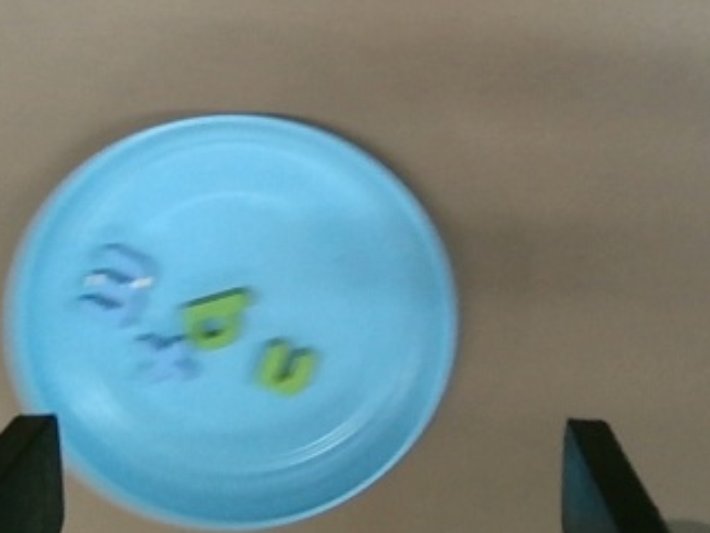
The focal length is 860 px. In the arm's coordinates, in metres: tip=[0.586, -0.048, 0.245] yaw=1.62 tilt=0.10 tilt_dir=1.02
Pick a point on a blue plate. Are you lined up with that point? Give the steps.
Blue plate: at (233, 310)
Where the gripper would land: (301, 205)
Error right in the picture ≈ -0.033 m
Error up in the picture ≈ -0.047 m
Picture right, in the arm's axes = (cos(yaw), sin(yaw)) = (cos(1.62), sin(1.62)) = (-0.049, 0.999)
Picture up, in the arm's axes = (-sin(yaw), cos(yaw)) = (-0.999, -0.049)
Move = error right × picture right + error up × picture up = -0.033 × (-0.049, 0.999) + (-0.047) × (-0.999, -0.049) = (0.049, -0.031) m
New position = tip + move = (0.586, -0.048) + (0.049, -0.031) = (0.635, -0.079) m
Length of the move = √(0.049² + (-0.031)²) = 0.058 m
Lined up (within 0.02 m)? 0.058 ≥ 0.02, so no
